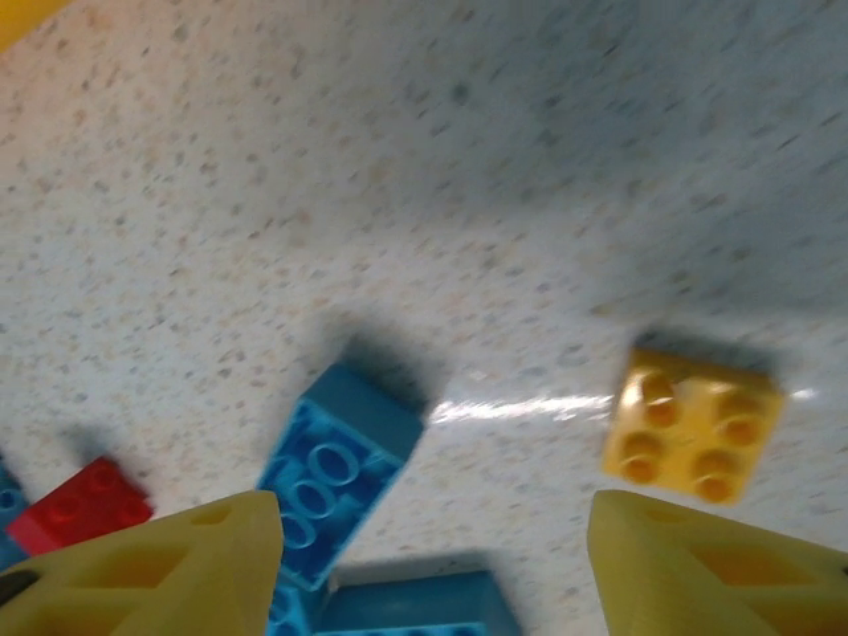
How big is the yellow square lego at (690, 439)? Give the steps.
True size ≈ 3.1 cm
Edges: (677, 490), (710, 362)
Size in the image = sqrt((710 - 677)^2 + (490 - 362)^2) = 132 px
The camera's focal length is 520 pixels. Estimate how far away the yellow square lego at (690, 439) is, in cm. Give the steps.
Depth = focal length * true size / size in the image = 520 * 3.1 / 132 = 12.2 cm
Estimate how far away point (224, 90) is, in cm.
12.8
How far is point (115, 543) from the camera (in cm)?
7.0
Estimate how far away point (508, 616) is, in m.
0.164
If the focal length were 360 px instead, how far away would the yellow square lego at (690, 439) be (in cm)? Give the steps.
Depth = focal length * true size / size in the image = 360 * 3.1 / 132 = 8.5 cm
